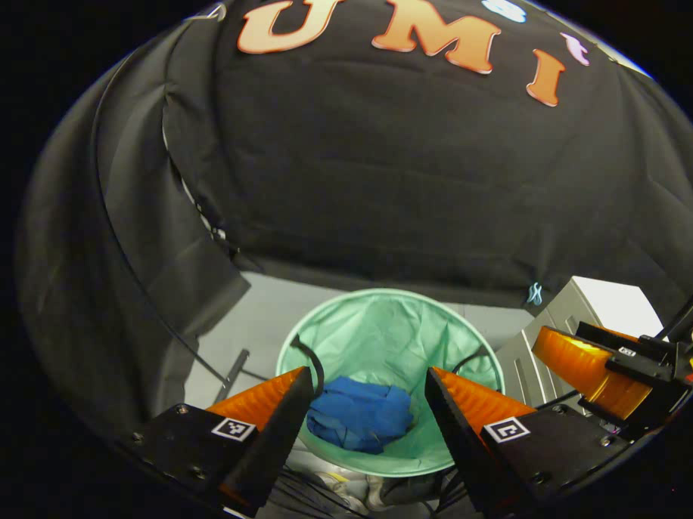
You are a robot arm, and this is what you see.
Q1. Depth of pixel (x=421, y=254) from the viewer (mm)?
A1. around 910 millimetres

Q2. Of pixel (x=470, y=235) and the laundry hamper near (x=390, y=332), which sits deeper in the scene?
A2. pixel (x=470, y=235)

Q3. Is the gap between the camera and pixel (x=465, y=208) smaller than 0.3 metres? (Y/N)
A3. N

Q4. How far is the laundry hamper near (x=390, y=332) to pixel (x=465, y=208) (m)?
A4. around 0.52 metres

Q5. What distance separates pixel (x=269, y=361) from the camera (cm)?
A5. around 76 centimetres

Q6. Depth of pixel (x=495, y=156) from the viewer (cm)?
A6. around 55 centimetres

